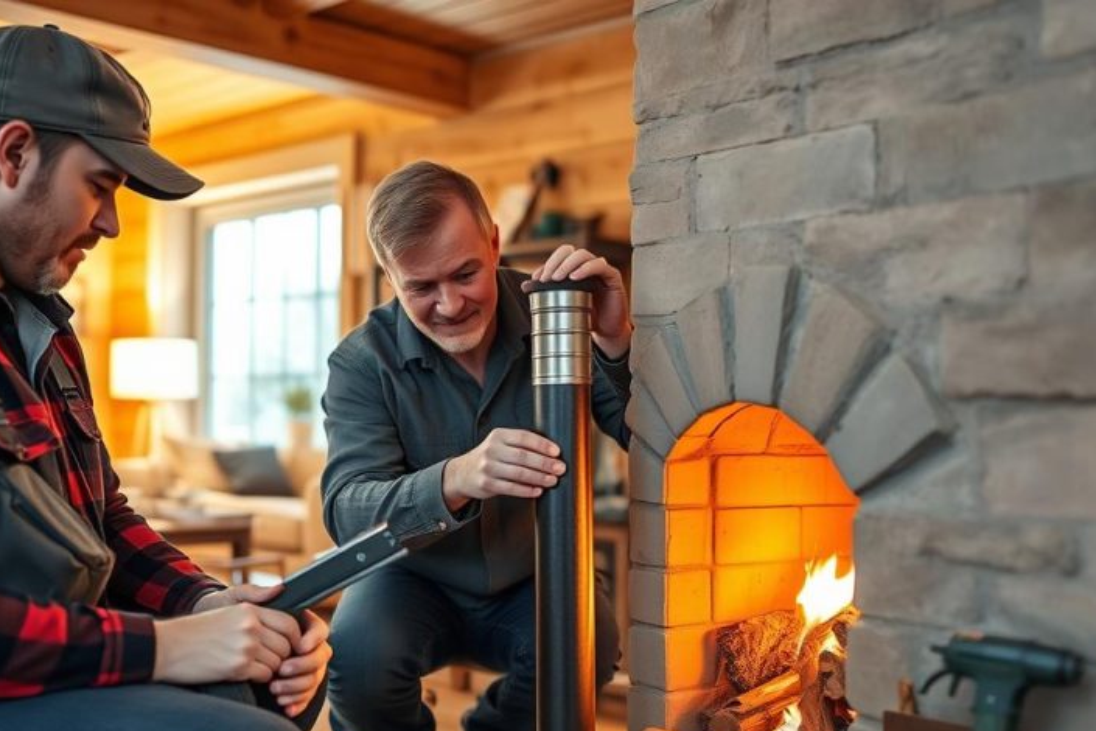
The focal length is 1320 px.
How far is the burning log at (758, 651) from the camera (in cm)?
215.4
